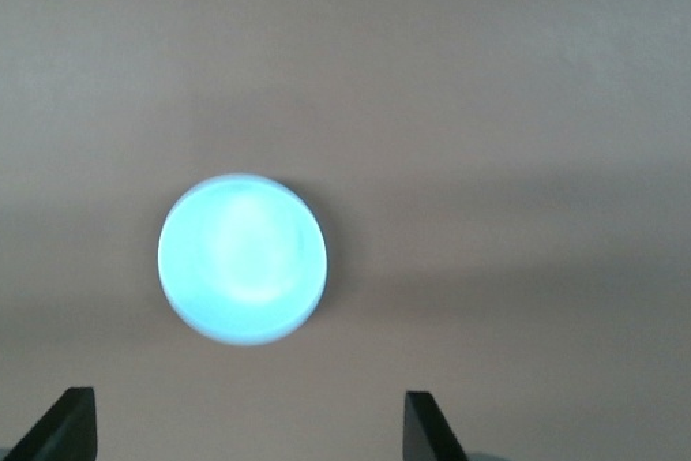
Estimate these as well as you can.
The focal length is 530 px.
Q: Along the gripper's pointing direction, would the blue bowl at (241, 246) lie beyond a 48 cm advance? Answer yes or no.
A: No
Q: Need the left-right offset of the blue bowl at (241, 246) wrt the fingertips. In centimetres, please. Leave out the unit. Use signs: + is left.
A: +2.4
